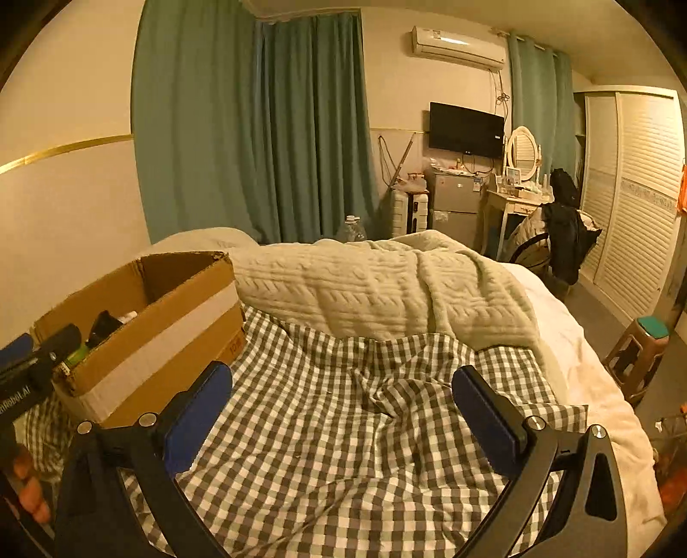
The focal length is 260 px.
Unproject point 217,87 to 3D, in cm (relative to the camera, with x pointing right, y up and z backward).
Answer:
(-77.6, 123.1, -114.6)

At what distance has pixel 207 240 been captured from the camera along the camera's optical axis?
0.791 metres

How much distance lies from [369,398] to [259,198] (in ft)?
6.677

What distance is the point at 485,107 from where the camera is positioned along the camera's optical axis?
1700mm

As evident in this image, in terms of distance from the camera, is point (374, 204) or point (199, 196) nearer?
point (199, 196)

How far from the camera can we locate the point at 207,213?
1320mm

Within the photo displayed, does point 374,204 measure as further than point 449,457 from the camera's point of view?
Yes

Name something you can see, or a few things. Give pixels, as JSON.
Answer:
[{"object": "cream cable-knit blanket", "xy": [387, 292]}]

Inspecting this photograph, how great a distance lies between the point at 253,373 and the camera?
1.173ft

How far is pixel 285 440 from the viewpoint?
27.4cm

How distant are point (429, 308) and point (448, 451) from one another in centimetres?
25.2

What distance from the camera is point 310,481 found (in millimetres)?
233

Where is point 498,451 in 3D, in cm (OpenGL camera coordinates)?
(5.0, -5.3, -6.2)

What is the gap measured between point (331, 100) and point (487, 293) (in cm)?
220.9

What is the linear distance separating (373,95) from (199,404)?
7.965 feet

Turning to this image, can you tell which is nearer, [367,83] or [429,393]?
[429,393]

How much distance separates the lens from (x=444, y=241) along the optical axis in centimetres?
68.5

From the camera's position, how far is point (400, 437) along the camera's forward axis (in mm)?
269
